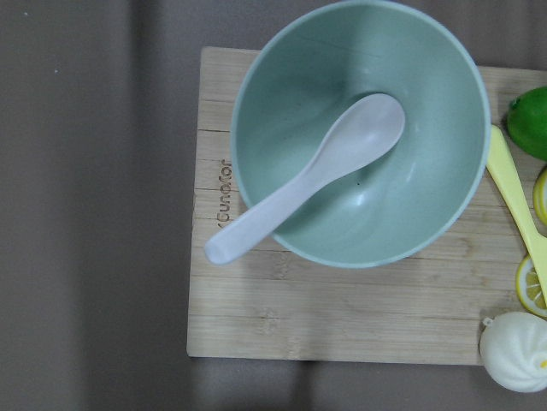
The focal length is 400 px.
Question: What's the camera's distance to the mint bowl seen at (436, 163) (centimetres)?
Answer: 23.4 centimetres.

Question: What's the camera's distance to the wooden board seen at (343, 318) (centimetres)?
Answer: 31.4 centimetres.

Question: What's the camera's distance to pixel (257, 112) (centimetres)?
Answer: 21.8 centimetres.

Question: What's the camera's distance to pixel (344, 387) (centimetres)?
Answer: 32.4 centimetres.

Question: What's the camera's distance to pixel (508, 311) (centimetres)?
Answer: 31.9 centimetres.

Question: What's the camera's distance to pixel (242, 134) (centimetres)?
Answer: 20.9 centimetres.

